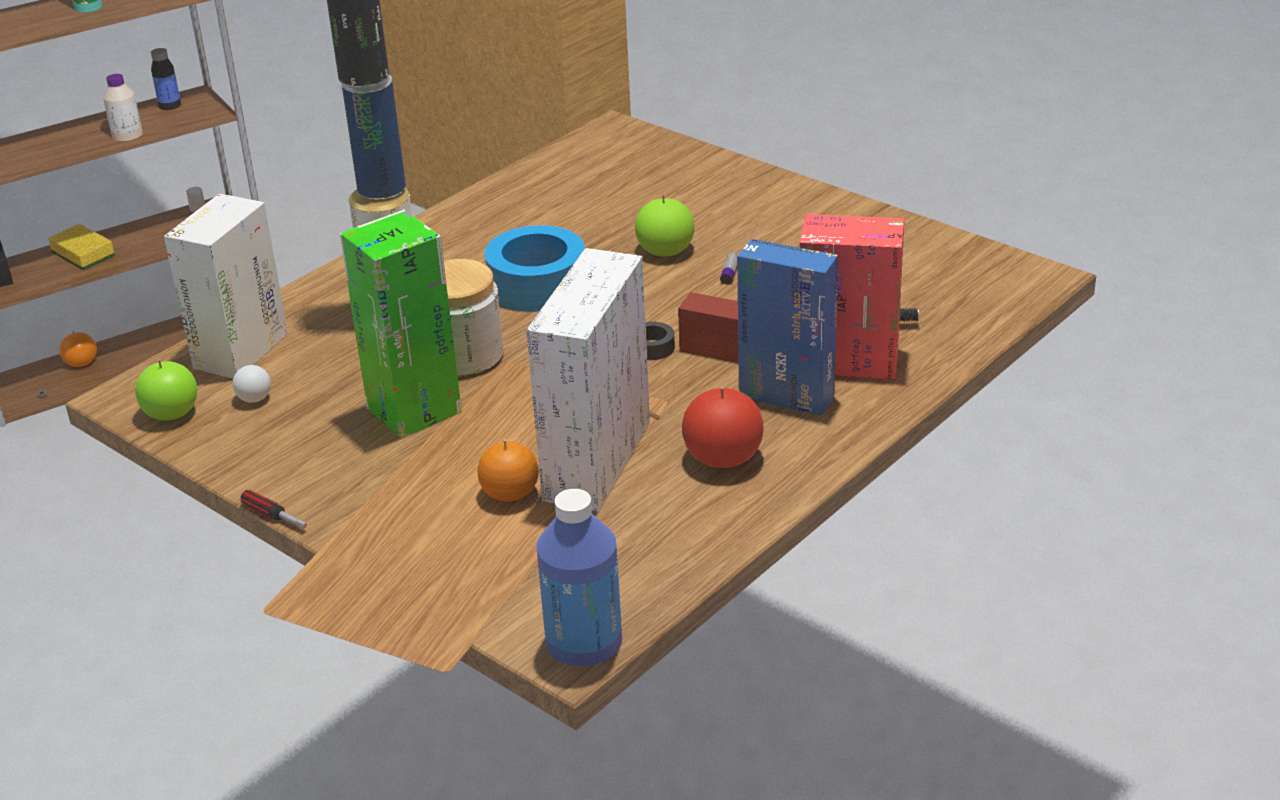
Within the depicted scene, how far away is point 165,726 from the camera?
106.80 inches

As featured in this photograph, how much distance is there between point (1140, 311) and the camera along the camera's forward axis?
3.559 meters

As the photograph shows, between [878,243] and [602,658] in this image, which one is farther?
[878,243]

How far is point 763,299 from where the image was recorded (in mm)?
1792

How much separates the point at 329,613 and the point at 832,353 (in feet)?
1.884

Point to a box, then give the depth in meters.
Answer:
(402, 321), 1.770 meters

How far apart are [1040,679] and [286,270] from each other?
190.1 centimetres

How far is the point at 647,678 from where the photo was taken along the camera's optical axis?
2755mm

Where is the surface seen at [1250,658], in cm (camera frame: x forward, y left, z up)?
(273.6, -93.6, -39.6)

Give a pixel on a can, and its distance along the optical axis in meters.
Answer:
(375, 141), 1.889 meters

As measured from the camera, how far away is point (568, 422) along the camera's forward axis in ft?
5.489

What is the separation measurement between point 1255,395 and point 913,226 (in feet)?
4.660

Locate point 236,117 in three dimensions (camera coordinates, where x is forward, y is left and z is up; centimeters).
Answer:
(334.3, 75.6, 52.9)

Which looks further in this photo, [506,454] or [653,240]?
[653,240]

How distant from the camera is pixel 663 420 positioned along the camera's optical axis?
6.054 feet

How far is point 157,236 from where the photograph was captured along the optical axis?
3.473 meters

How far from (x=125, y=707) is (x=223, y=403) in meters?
1.028

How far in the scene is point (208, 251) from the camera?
1851mm

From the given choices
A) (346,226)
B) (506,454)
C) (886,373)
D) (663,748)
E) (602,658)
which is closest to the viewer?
(602,658)
